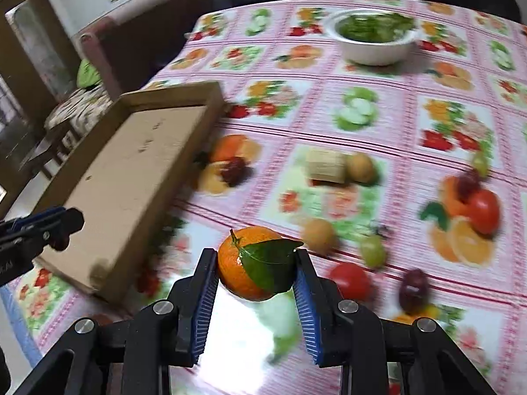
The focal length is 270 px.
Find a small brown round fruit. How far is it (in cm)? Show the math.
Location: (360, 167)
Opposite edges: (357, 151), (366, 186)
Span in pixels = √((366 − 357)² + (186 − 151)²) = 36 px
True span ≈ 3.1 cm
Depth = focal length × true span ÷ span in pixels = 270 × 3.1 ÷ 36 = 23.2 cm
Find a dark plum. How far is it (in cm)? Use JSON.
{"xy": [412, 284], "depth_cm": 13.9}
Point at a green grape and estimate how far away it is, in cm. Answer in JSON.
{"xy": [372, 251], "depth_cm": 16.8}
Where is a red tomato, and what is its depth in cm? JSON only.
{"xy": [483, 211], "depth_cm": 14.9}
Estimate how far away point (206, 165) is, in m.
0.29
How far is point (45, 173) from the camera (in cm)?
148.1
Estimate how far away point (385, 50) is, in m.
0.29
